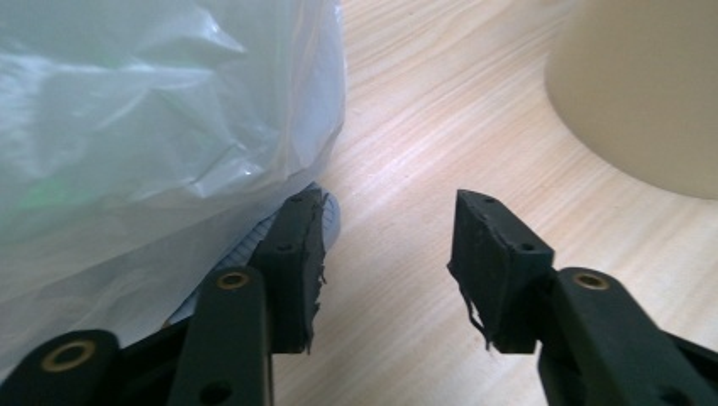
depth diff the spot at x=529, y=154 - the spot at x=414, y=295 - 3.8 centimetres
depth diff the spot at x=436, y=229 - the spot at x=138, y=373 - 10.7 centimetres
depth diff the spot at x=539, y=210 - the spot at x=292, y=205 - 7.8 centimetres
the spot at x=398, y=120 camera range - 19.7 centimetres
